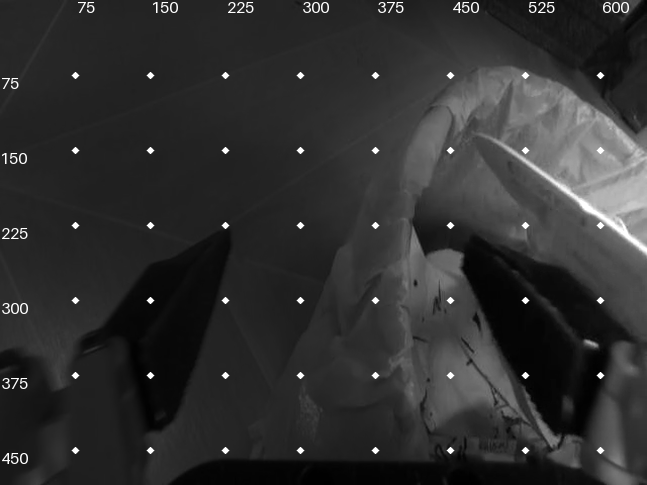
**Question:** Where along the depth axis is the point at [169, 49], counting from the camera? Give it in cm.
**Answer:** around 40.1 centimetres

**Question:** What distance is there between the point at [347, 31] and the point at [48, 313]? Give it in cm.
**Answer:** around 48.7 centimetres

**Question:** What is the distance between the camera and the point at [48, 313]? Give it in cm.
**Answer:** around 27.5 centimetres

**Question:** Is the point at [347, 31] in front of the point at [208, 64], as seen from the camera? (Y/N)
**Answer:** N

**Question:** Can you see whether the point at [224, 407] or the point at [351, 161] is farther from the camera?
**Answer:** the point at [351, 161]

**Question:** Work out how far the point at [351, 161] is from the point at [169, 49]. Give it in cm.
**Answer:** around 25.2 centimetres

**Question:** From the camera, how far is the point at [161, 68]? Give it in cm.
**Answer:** around 38.8 centimetres

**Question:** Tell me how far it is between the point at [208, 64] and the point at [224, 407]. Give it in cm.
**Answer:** around 31.3 centimetres

